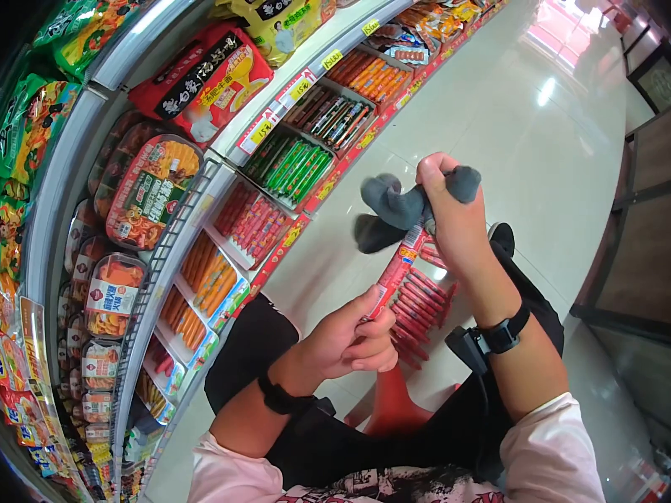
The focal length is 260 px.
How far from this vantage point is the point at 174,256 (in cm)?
44.6

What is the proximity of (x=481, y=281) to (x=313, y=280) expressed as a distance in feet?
2.421

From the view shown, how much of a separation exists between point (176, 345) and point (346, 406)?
2.260 feet

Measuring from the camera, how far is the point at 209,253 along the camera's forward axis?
76.2cm

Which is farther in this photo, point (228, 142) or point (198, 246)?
point (198, 246)

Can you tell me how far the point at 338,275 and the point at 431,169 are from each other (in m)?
0.711

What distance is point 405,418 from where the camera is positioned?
1.683 feet

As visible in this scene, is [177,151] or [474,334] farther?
[177,151]

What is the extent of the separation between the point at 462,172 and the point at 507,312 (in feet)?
0.538

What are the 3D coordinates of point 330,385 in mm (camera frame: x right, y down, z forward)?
(-22, 493, 860)

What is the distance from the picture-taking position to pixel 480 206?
0.230m

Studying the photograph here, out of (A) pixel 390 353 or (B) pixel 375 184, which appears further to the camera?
(B) pixel 375 184

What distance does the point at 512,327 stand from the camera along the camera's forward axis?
23.1 centimetres

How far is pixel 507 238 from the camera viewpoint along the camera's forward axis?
0.766 meters

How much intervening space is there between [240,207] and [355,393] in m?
0.784

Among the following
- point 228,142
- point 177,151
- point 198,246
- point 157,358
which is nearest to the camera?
point 177,151

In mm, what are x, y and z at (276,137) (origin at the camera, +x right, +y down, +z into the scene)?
(-183, -352, 726)

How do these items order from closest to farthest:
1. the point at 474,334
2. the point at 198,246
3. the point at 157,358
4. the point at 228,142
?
the point at 474,334
the point at 228,142
the point at 198,246
the point at 157,358

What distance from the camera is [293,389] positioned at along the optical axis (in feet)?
0.966

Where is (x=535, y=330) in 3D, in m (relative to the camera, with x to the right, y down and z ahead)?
(0.240, 0.094, 0.230)

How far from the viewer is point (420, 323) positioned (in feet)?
2.710

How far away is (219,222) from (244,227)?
100 mm

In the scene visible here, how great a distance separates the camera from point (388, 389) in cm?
67.1
